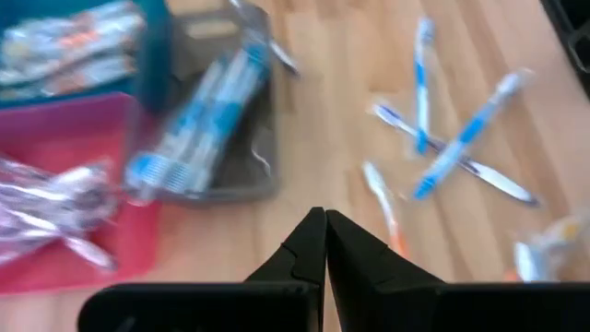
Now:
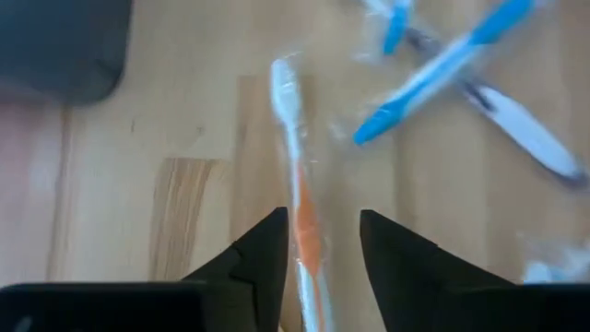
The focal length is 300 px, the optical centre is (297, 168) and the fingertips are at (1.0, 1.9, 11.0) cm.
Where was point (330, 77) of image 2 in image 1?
[393, 168]
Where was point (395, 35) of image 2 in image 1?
[421, 143]
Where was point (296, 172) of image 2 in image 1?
[391, 219]
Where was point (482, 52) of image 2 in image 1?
[467, 145]
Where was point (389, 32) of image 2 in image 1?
[419, 144]
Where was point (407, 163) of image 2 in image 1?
[444, 207]
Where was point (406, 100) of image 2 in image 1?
[435, 175]
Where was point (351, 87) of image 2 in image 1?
[405, 172]
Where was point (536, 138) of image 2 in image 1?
[504, 183]
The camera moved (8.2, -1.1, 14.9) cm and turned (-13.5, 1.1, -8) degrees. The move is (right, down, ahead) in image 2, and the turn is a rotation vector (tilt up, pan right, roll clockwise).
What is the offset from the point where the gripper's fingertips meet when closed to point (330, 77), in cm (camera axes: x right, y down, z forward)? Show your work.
Same point in image 1: (393, 168)
Lens distortion: small
Corrected for the turn = (393, 168) rotated by (13.5, -1.1, 8) degrees = (393, 110)
Shift in x = 393 - 330 = 63 px
Pixels from centre = 393 - 297 = 96 px
Depth = (focal length * move right - pixels from centre * move ahead) / shift = (300 * 8.2 - 96 * 14.9) / 63 = (2460 - 1430.4) / 63 = 1029.6 / 63 = 16.3 cm
Right of the camera = (x - centre x) * depth / focal length = (330 - 297) * 16.3 / 300 = 1.8 cm
Down from the camera = (y - centre y) * depth / focal length = (77 - 168) * 16.3 / 300 = -4.9 cm
Offset = (right, down, depth) - fingertips = (1.8, -4.9, 16.3) - (1.0, 1.9, 11.0) = (0.8, -6.8, 5.3) cm
Between the fingers? no
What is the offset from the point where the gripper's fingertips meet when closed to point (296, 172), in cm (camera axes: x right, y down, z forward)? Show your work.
Same point in image 1: (391, 219)
Lens distortion: small
Corrected for the turn = (391, 219) rotated by (13.5, -1.1, 8) degrees = (380, 160)
Shift in x = 380 - 296 = 84 px
Pixels from centre = 380 - 297 = 83 px
Depth = (focal length * move right - pixels from centre * move ahead) / shift = (300 * 8.2 - 83 * 14.9) / 84 = (2460 - 1236.7) / 84 = 1223.3 / 84 = 14.6 cm
Right of the camera = (x - centre x) * depth / focal length = (296 - 297) * 14.6 / 300 = 0.0 cm
Down from the camera = (y - centre y) * depth / focal length = (172 - 168) * 14.6 / 300 = 0.2 cm
Offset = (right, down, depth) - fingertips = (0.0, 0.2, 14.6) - (1.0, 1.9, 11.0) = (-1.0, -1.7, 3.6) cm
Between the fingers? no
